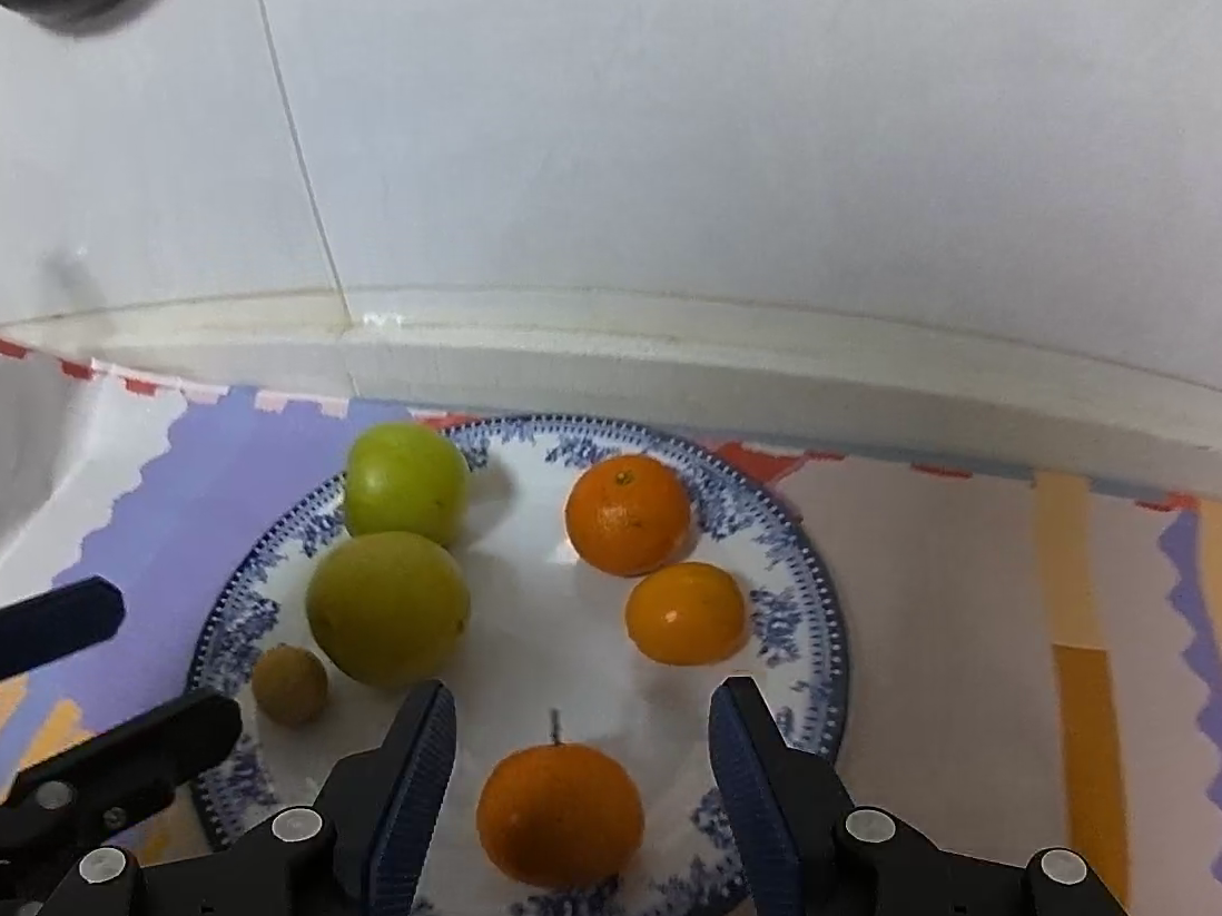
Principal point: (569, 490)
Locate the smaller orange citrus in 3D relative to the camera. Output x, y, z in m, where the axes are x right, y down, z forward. (0.030, 0.029, 0.195)
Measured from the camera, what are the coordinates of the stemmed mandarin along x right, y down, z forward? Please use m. (-0.005, 0.070, 0.145)
